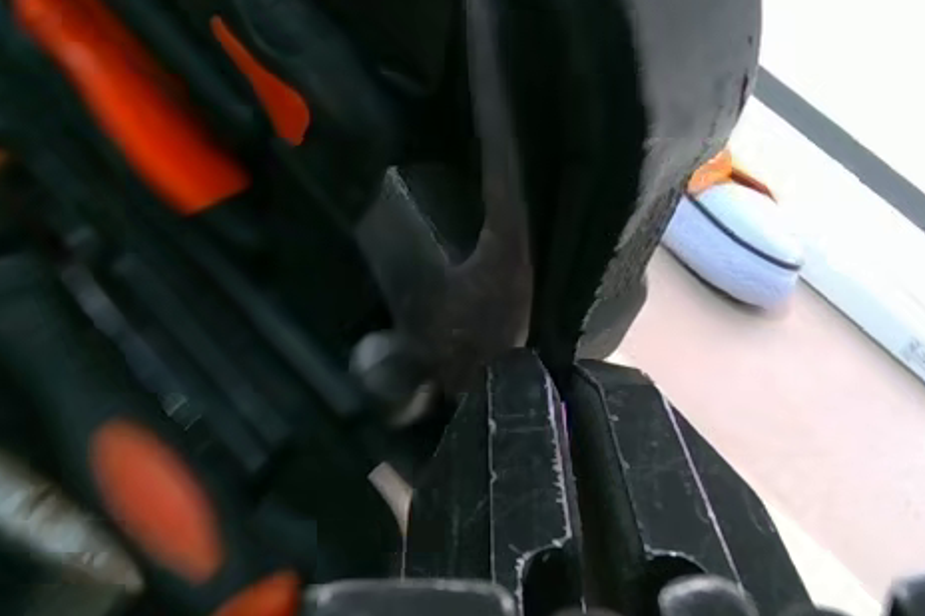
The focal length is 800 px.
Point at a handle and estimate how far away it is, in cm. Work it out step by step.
Pixel: (120, 455)
Endpoints: (75, 491), (166, 422)
Apparent span = sqrt((166 - 75)^2 + (491 - 422)^2) = 114 px
True span ≈ 1.6 cm
Depth = focal length * true span / apparent span = 800 * 1.6 / 114 = 11.2 cm
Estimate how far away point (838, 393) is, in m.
0.349
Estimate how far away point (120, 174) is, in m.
0.157
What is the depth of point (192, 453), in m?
0.124
